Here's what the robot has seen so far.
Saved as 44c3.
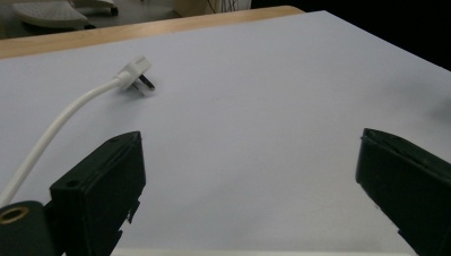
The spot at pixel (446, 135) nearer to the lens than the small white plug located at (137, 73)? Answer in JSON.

{"value": false}

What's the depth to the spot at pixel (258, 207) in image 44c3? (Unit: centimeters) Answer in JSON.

{"value_cm": 19.6}

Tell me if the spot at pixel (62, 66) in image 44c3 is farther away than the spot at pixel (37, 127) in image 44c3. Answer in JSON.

{"value": true}

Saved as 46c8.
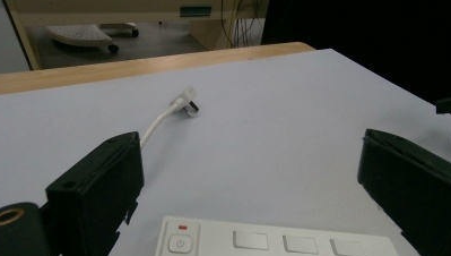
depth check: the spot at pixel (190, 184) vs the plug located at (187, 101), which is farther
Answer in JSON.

{"value": "plug located at (187, 101)"}

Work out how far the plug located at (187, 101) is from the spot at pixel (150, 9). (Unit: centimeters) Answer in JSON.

{"value_cm": 121.3}

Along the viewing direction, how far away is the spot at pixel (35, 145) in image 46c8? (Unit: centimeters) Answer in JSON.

{"value_cm": 27.5}

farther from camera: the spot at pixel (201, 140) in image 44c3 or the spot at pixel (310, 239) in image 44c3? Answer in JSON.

{"value": "spot at pixel (201, 140) in image 44c3"}

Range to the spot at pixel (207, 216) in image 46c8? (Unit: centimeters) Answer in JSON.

{"value_cm": 24.5}

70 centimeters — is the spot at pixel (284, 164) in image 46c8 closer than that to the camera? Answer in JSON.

{"value": true}

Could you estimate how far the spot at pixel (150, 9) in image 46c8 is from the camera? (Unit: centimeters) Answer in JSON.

{"value_cm": 132.6}

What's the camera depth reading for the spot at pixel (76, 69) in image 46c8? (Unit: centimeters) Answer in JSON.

{"value_cm": 43.0}

